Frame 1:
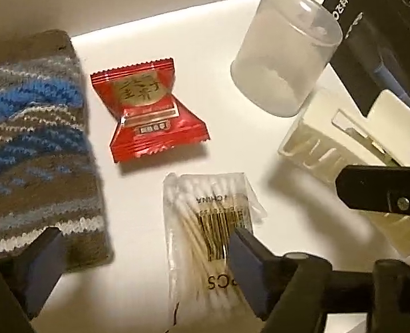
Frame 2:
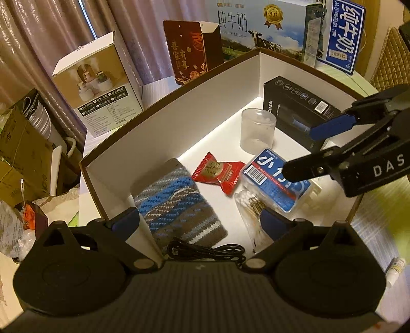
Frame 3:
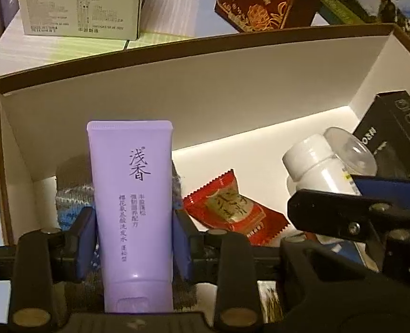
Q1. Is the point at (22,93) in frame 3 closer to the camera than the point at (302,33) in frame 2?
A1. yes

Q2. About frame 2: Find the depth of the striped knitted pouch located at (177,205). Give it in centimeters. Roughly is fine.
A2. 25 cm

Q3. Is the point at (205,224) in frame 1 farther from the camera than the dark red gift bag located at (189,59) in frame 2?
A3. no

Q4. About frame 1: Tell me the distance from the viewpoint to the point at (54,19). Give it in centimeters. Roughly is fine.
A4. 24 cm

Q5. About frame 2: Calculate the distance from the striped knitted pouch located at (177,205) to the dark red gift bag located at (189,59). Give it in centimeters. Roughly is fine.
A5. 29 cm

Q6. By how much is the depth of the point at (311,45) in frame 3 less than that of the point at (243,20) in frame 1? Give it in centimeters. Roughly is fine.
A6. 4 cm

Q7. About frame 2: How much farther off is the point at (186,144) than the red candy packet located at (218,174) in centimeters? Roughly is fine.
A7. 5 cm

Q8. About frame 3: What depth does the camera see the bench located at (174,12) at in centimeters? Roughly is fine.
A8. 41 cm

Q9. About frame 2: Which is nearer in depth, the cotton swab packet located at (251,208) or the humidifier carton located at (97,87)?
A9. the cotton swab packet

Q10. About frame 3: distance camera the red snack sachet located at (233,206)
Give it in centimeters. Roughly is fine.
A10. 25 cm

